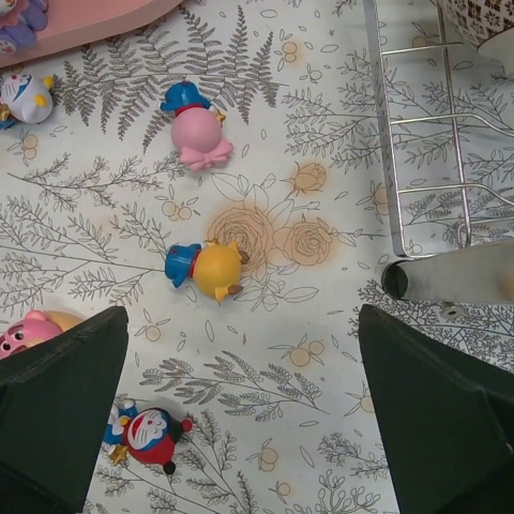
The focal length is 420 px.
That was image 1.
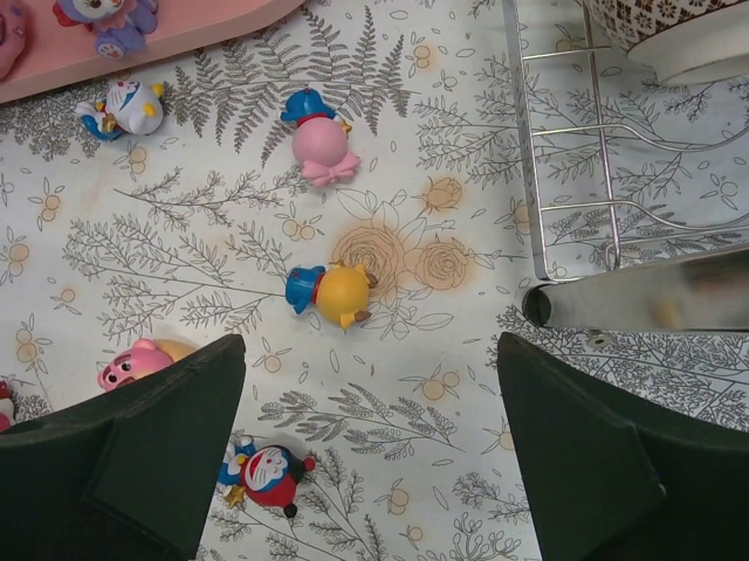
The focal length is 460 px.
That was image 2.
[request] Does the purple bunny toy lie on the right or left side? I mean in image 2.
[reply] Left
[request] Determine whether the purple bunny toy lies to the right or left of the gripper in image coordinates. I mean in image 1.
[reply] Left
